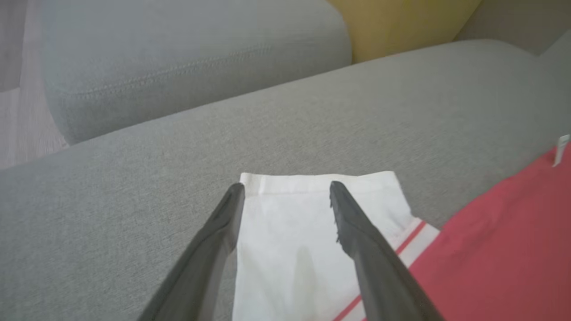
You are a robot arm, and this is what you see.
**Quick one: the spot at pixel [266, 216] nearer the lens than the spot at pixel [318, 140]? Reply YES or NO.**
YES

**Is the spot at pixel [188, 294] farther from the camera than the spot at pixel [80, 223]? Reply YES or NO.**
NO

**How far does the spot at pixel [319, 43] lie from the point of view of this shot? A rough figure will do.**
41 cm

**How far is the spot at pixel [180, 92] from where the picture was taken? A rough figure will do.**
32 cm

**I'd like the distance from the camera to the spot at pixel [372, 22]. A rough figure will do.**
45 cm

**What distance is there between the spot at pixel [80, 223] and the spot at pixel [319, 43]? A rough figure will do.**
44 cm

